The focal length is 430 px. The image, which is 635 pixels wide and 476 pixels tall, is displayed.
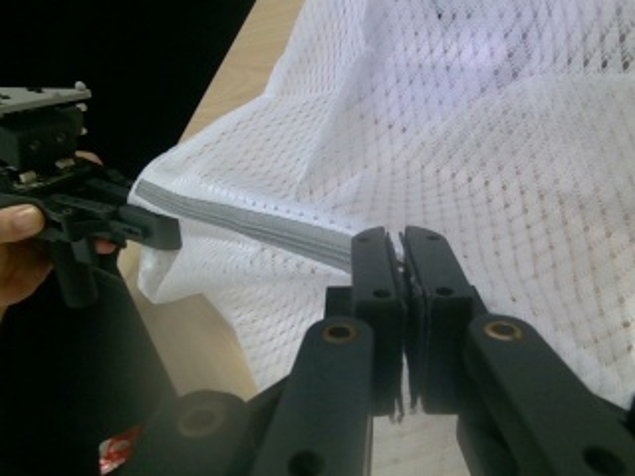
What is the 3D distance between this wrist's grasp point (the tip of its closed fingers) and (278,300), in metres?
0.105

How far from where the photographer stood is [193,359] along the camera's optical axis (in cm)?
32.6

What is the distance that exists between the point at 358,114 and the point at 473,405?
0.178 meters

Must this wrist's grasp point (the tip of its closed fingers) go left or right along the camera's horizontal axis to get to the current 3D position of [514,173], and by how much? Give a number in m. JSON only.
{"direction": "right", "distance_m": 0.059}

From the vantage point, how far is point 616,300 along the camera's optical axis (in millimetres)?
117

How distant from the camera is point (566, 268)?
133mm

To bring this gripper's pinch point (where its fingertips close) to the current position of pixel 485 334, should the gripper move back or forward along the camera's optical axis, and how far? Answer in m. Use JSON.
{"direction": "back", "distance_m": 0.045}

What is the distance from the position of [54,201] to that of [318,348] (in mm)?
256

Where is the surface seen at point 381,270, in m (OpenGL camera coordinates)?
(0.013, -0.007, -0.088)

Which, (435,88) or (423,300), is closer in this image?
(423,300)

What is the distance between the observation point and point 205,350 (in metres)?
0.318

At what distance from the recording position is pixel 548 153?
6.15 inches

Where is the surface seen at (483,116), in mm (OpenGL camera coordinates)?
(72, 53, -181)

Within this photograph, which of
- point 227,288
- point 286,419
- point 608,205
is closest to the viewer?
point 286,419

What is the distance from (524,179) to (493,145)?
0.072ft

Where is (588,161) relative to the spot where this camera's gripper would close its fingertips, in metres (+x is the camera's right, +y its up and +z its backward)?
(0.074, 0.033, -0.029)

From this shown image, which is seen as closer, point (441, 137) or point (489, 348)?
point (489, 348)

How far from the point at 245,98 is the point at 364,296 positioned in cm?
41.6

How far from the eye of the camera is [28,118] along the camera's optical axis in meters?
0.269

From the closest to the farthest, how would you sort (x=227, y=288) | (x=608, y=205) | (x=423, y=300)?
(x=423, y=300), (x=608, y=205), (x=227, y=288)

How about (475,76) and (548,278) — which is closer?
(548,278)

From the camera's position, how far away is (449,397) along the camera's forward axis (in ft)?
0.253

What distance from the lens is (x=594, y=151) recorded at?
0.139 metres

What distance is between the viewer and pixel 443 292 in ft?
0.256

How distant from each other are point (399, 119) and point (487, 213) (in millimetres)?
72

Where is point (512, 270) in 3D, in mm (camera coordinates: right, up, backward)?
(68, -11, -145)

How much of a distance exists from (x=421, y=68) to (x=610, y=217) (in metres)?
0.115
